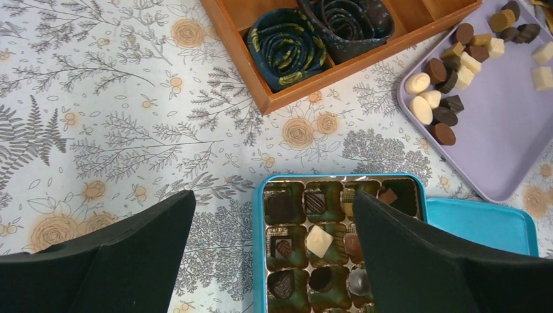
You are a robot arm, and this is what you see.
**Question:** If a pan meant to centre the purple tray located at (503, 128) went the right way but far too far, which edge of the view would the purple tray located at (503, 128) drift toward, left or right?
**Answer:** Left.

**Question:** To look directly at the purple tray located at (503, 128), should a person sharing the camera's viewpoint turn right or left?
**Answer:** Right.

